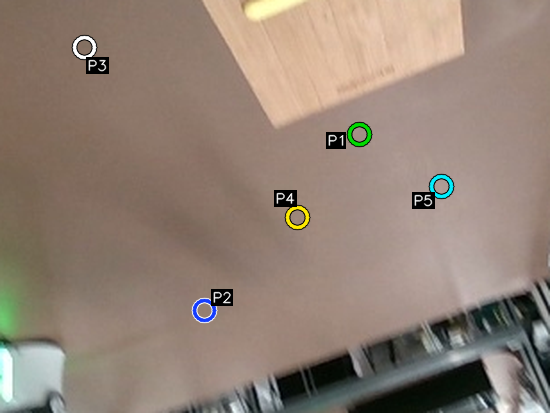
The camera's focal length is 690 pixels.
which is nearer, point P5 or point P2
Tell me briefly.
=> Point P5, it seems.
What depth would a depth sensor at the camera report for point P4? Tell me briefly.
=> Estimated at 1.074 meters.
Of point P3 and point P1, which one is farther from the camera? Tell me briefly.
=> Farther: point P1
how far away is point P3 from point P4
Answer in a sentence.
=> My estimate is 0.493 meters.
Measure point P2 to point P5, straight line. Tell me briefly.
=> Roughly 0.493 meters.
